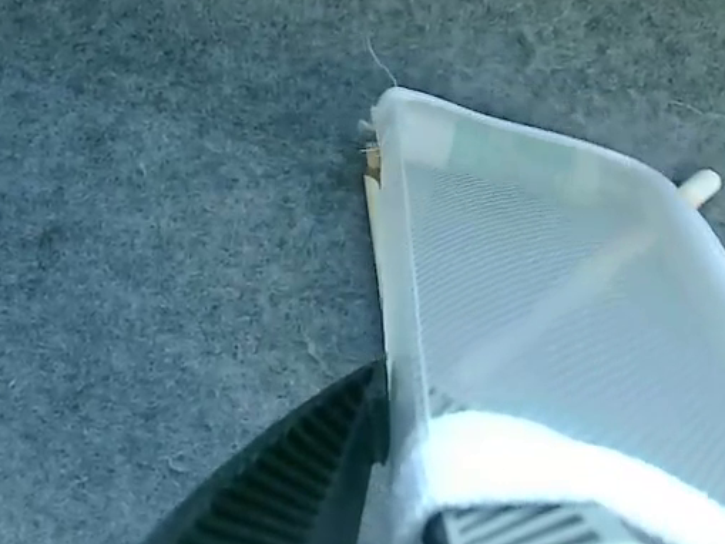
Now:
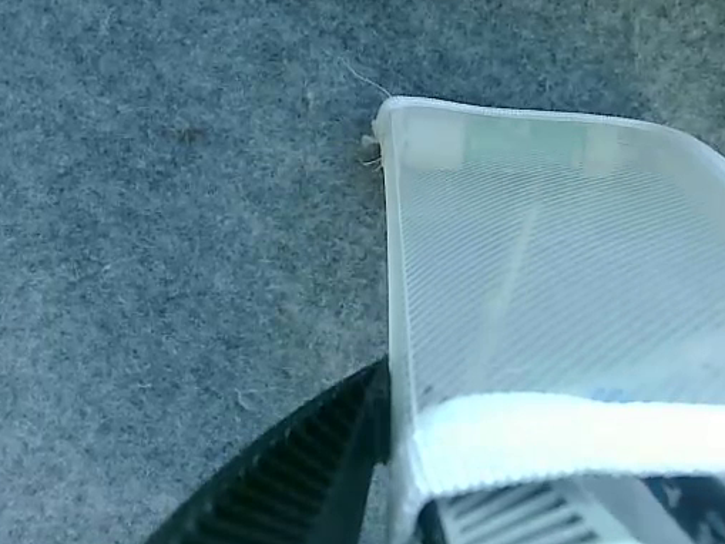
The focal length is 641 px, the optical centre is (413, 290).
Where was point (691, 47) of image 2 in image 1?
[481, 4]
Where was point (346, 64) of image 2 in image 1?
[171, 126]
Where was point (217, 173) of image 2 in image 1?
[85, 263]
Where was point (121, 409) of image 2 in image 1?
[67, 508]
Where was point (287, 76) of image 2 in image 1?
[120, 155]
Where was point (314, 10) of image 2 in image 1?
[125, 88]
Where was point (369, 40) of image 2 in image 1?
[184, 97]
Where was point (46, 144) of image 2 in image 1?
out of view
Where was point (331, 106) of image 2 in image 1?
[169, 168]
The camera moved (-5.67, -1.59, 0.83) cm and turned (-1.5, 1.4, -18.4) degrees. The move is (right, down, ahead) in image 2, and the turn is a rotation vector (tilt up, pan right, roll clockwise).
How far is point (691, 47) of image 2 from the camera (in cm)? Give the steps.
In image 1: (481, 4)
Lens distortion: small
With the camera's turn undone = (481, 4) rotated by (1.5, -1.4, 18.4) degrees = (556, 19)
Shift in x = 556 − 691 = -135 px
Pixels from centre = 556 − 413 = 143 px
Depth = (focal length × move right − pixels from centre × move ahead) / shift = (641 × (-5.67) − 143 × 0.83) / (-135) = (-3634.47 − 118.69) / (-135) = -3753.16 / (-135) = 27.8 cm
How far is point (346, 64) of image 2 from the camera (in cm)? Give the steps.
In image 1: (171, 126)
Lens distortion: small
With the camera's turn undone = (171, 126) rotated by (1.5, -1.4, 18.4) degrees = (219, 35)
Shift in x = 219 − 346 = -127 px
Pixels from centre = 219 − 413 = -194 px
Depth = (focal length × move right − pixels from centre × move ahead) / shift = (641 × (-5.67) − (-194) × 0.83) / (-127) = (-3634.47 − (-161.02)) / (-127) = -3473.45 / (-127) = 27.3 cm
